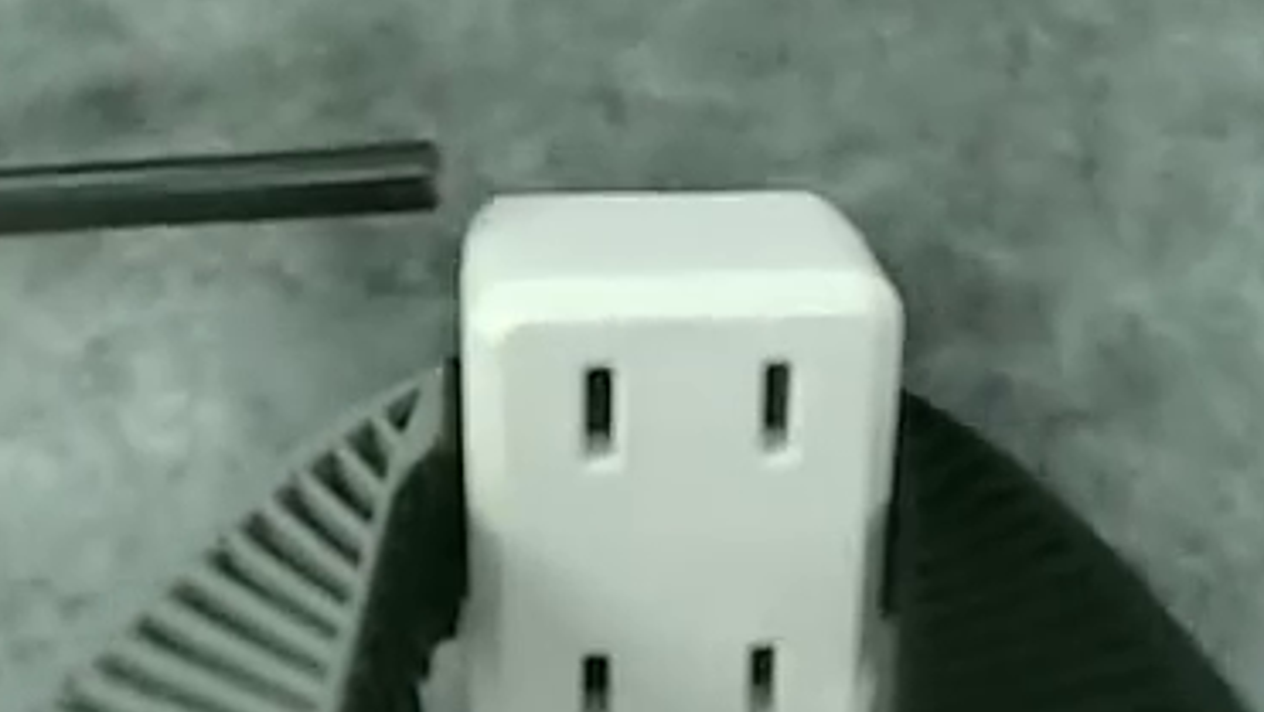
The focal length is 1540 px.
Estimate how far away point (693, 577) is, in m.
0.103
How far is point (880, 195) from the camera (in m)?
0.131
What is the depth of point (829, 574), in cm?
10.3
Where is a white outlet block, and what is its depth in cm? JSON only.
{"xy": [676, 577], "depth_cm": 10.3}
